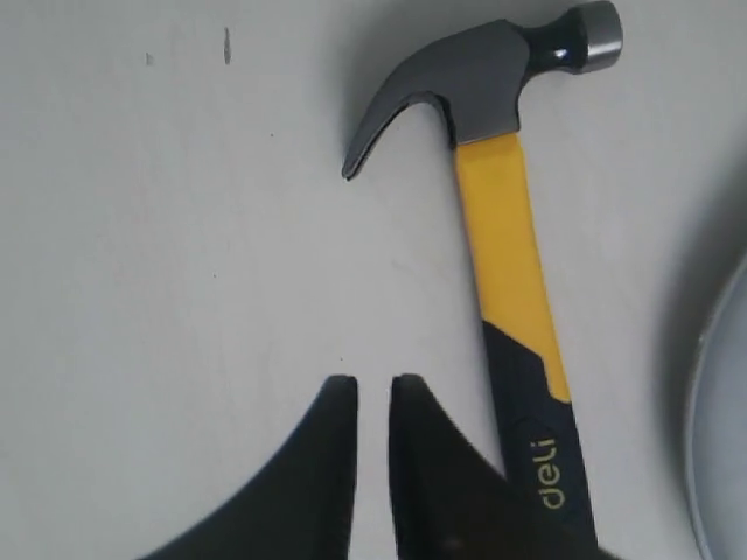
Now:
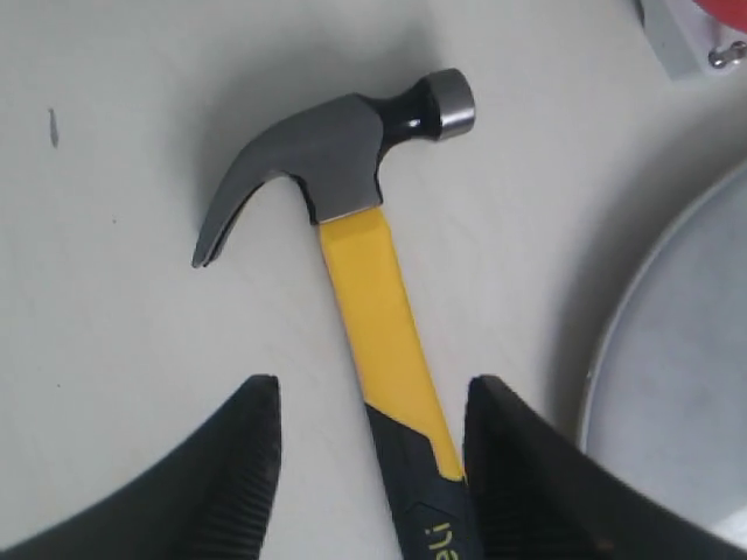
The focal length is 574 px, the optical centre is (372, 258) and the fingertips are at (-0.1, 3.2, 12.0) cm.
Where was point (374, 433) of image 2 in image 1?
[488, 348]
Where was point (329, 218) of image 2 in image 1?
[467, 140]
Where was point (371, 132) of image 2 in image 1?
[517, 58]
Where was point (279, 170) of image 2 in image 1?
[426, 91]
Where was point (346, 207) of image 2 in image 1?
[484, 130]
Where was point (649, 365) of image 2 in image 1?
out of view
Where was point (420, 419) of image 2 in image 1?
[535, 339]
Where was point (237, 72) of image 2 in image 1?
[391, 2]
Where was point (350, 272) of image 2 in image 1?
[481, 193]
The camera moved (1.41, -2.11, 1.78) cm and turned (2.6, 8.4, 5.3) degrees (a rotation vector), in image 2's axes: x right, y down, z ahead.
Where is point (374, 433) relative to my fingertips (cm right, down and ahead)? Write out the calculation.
Match in image 1: (488, 348)
Lens distortion: small
Corrected for the turn = (488, 348) rotated by (-2.6, -8.4, -5.3) degrees = (412, 366)
Parallax in y = 366 - 433 = -67 px
Pixels from centre = 366 - 258 = 108 px
Depth = (focal length * move down - pixels from centre * move ahead) / parallax = (574 * (-2.11) - 108 * 1.78) / (-67) = (-1211.14 - 192.24) / (-67) = -1403.38 / (-67) = 20.9 cm
Right of the camera = (x - centre x) * depth / focal length = (374 - 372) * 20.9 / 574 = 0.1 cm
Down from the camera = (y - centre y) * depth / focal length = (433 - 258) * 20.9 / 574 = 6.4 cm
Offset = (right, down, depth) - fingertips = (0.1, 6.4, 20.9) - (-0.1, 3.2, 12.0) = (0.2, 3.2, 8.9) cm
Is that point where the fingertips would close? no
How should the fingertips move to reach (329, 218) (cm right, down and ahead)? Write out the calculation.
Match in image 1: (467, 140)
Lens distortion: small
Corrected for the turn = (467, 140) rotated by (-2.6, -8.4, -5.3) degrees = (372, 164)
Parallax in y = 164 - 218 = -54 px
Pixels from centre = 164 - 258 = -94 px
Depth = (focal length * move down - pixels from centre * move ahead) / parallax = (574 * (-2.11) - (-94) * 1.78) / (-54) = (-1211.14 - (-167.32)) / (-54) = -1043.82 / (-54) = 19.3 cm
Right of the camera = (x - centre x) * depth / focal length = (329 - 372) * 19.3 / 574 = -1.4 cm
Down from the camera = (y - centre y) * depth / focal length = (218 - 258) * 19.3 / 574 = -1.3 cm
Offset = (right, down, depth) - fingertips = (-1.4, -1.3, 19.3) - (-0.1, 3.2, 12.0) = (-1.3, -4.5, 7.3) cm
Is that point where the fingertips would close? no
